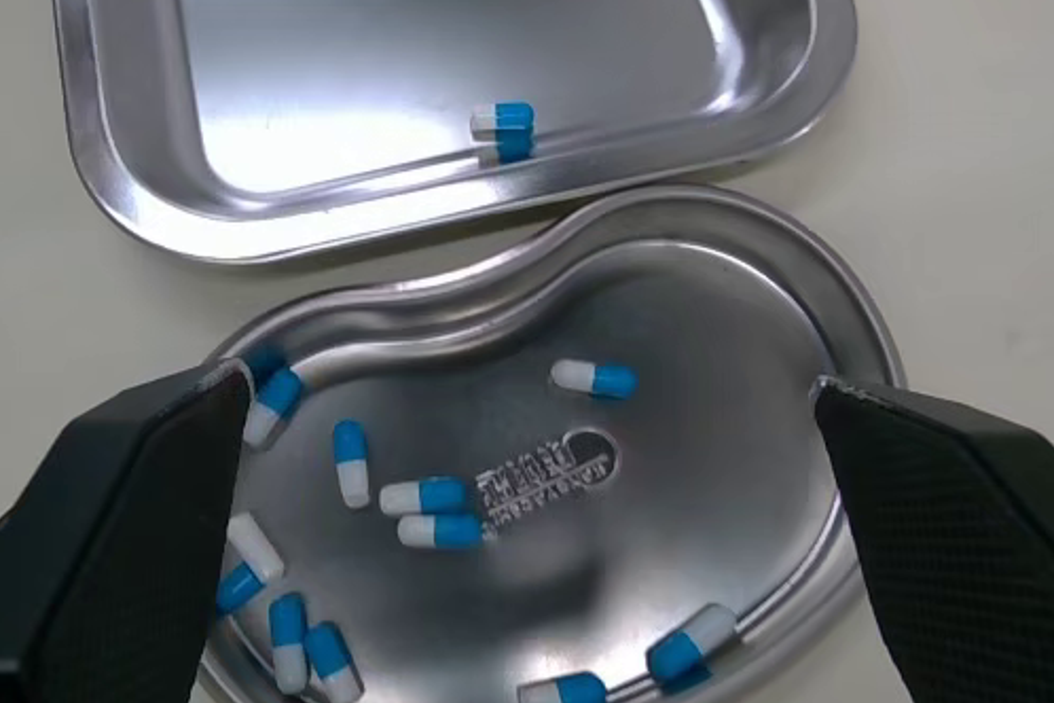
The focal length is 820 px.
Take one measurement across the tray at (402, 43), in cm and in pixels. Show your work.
Real span ≈ 21.2 cm
Edges: (60, 43), (853, 43)
Apparent span = 853 - 60 = 793 px
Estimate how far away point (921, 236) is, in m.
0.225
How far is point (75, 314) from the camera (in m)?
0.221
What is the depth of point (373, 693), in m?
0.188
